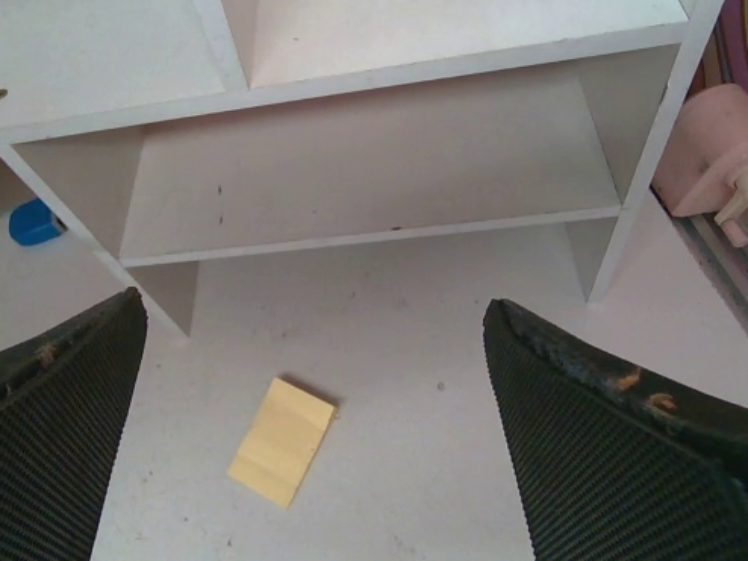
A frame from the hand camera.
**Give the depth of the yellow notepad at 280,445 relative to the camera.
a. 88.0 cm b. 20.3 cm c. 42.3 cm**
c

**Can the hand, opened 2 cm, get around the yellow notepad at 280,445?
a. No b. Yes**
a

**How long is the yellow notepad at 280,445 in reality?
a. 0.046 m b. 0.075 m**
b

